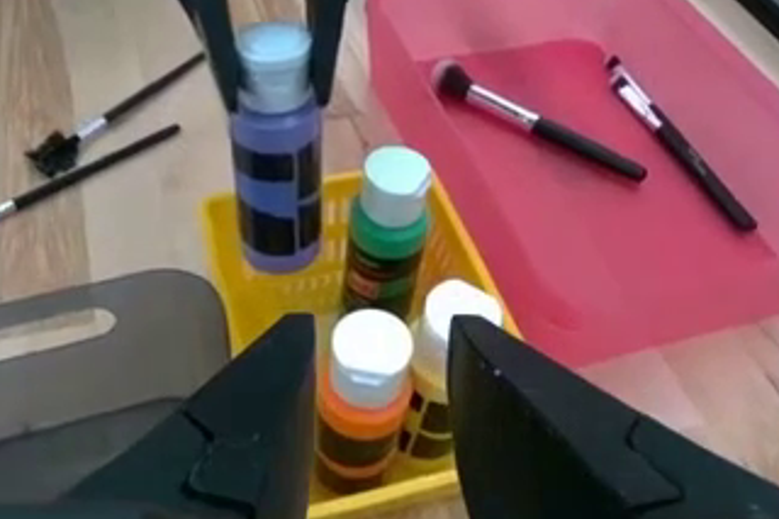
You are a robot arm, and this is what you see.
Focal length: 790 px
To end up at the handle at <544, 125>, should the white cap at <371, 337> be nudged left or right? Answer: right
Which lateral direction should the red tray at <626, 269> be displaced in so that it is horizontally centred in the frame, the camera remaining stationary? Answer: left
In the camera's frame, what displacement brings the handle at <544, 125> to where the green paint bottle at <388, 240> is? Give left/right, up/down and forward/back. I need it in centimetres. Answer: left: 10.8, down: 6.3, back: 14.8
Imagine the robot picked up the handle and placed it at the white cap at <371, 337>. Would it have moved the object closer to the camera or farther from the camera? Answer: closer
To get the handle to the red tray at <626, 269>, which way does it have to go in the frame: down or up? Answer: down
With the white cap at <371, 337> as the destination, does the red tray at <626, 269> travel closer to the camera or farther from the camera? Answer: closer
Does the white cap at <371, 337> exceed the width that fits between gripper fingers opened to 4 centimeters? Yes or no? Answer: No
